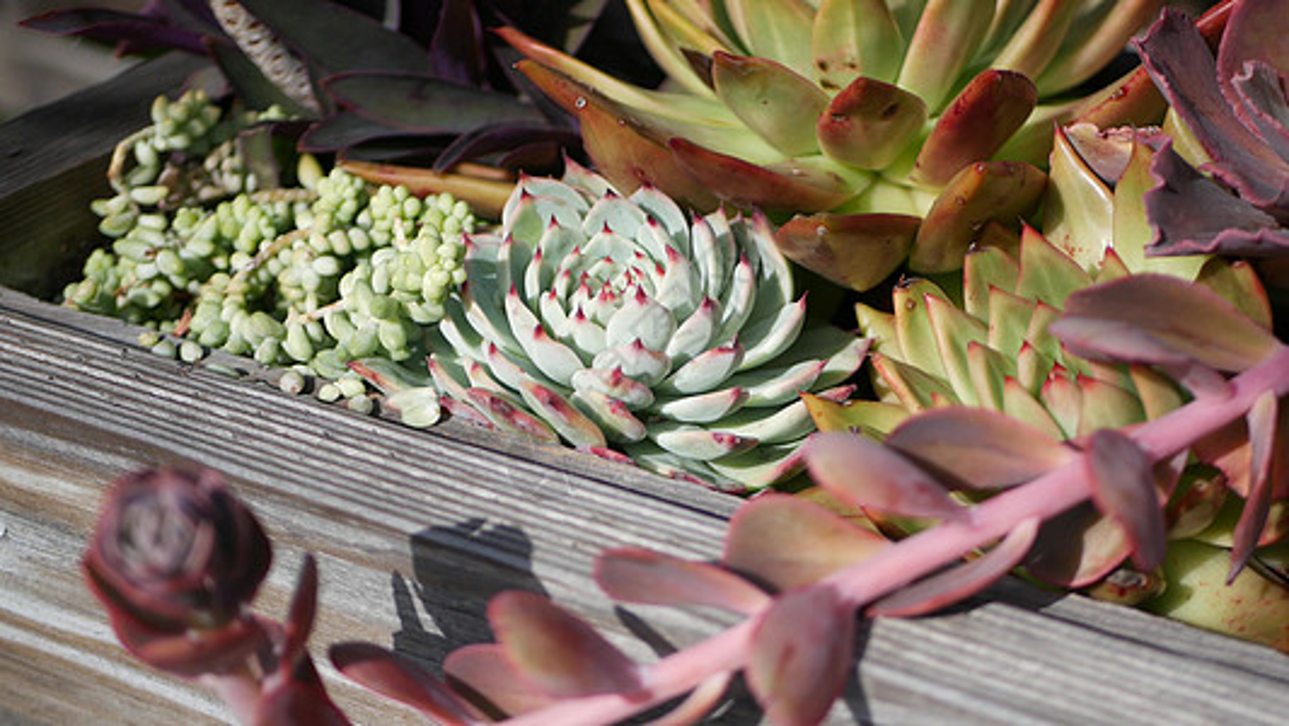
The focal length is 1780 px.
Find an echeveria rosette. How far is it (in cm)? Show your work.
Location: (639, 332)
Edges: (465, 284), (847, 390)
Apparent span = sqrt((847 - 465)^2 + (390 - 284)^2) = 396 px
Physical span: about 8.7 cm
Distance from the camera = focal length * physical span / apparent span = 1780 * 8.7 / 396 = 39.1 cm
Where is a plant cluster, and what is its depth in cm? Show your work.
Location: (267, 252)
Edges: (102, 199), (441, 306)
Apparent span = sqrt((441 - 102)^2 + (306 - 199)^2) = 355 px
Physical span: about 9.1 cm
Distance from the camera = focal length * physical span / apparent span = 1780 * 9.1 / 355 = 45.6 cm
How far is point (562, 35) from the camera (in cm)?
51.5
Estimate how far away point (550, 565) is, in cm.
33.1
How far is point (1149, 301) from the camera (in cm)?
31.0
